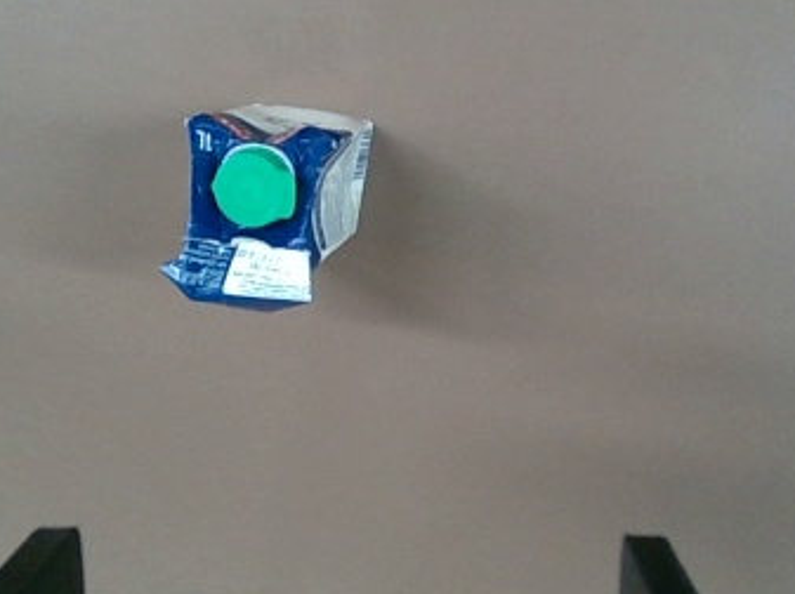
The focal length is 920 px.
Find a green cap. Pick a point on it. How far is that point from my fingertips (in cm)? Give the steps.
Where the fingertips would meet: at (361, 557), depth ≈ 16.4 cm
Green cap: at (255, 196), depth ≈ 37.0 cm
Forward = object depth − fingertip depth = 37.0 − 16.4 = 20.6 cm
Right of the fingertips ≈ -5.6 cm
Down from the fingertips ≈ -7.1 cm
Distance = √(forward² + right² + down²) = √(20.6² + (-5.6)² + (-7.1)²) = 22.5 cm
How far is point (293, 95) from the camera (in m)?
0.557
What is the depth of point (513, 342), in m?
0.579
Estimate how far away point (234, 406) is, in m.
0.588
